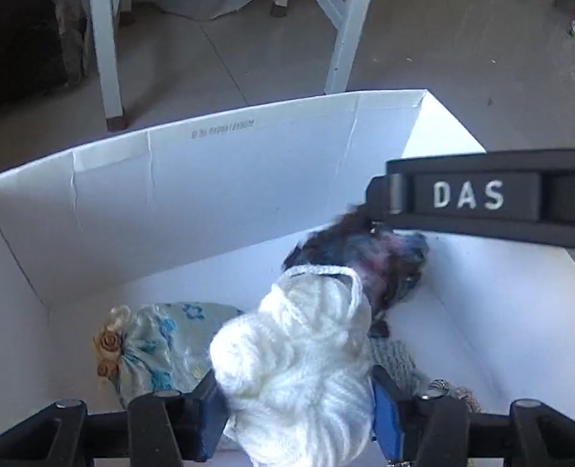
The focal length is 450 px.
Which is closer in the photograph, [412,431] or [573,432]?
[573,432]

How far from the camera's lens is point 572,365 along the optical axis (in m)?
0.194

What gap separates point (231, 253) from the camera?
0.971 feet

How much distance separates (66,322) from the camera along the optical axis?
9.97 inches

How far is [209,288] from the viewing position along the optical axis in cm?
27.9

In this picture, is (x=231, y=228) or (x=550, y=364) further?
(x=231, y=228)

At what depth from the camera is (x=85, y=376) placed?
22.9cm

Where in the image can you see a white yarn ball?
[300,373]

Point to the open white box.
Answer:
(180, 168)

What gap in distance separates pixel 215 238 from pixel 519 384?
0.695ft

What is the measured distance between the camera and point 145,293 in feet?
0.899

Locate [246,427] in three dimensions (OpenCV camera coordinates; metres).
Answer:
(-0.012, 0.056, 0.121)

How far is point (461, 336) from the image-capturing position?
0.890 feet

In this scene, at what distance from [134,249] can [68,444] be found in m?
0.202

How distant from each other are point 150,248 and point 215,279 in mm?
46

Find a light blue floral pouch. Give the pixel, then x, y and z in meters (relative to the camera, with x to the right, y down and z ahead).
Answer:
(155, 343), at (-0.067, 0.055, 0.214)

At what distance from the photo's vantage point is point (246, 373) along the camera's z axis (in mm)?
121

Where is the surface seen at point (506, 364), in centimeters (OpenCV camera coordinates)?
(13.4, 7.8, 24.2)

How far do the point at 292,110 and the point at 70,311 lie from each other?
18.3 centimetres

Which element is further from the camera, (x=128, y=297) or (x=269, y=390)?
(x=128, y=297)
